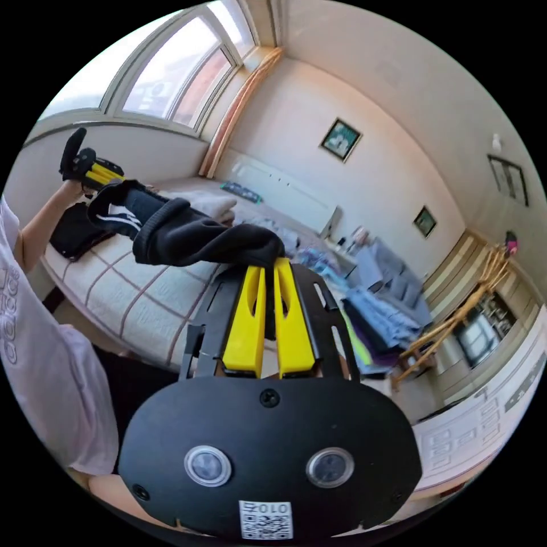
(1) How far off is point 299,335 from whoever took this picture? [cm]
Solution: I'd estimate 7.0 centimetres.
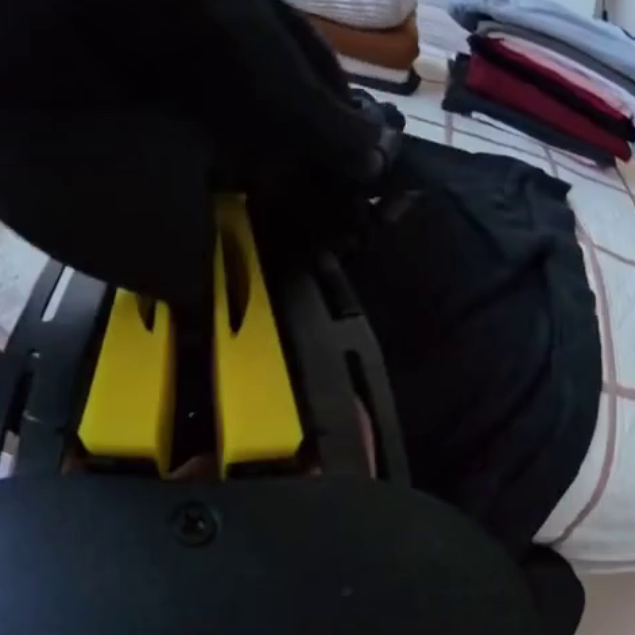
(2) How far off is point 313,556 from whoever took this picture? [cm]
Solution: I'd estimate 5.1 centimetres.
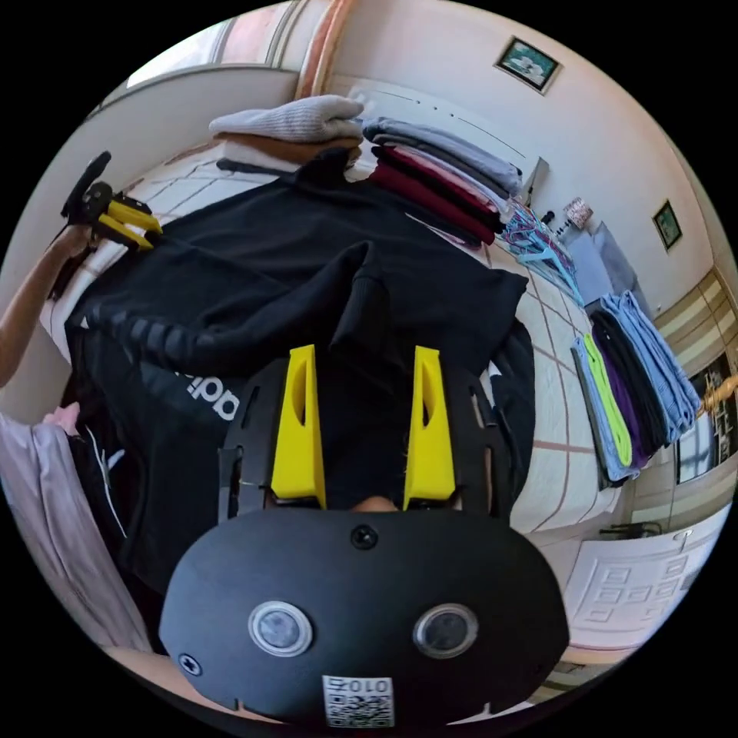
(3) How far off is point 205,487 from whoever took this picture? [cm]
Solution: I'd estimate 15.8 centimetres.
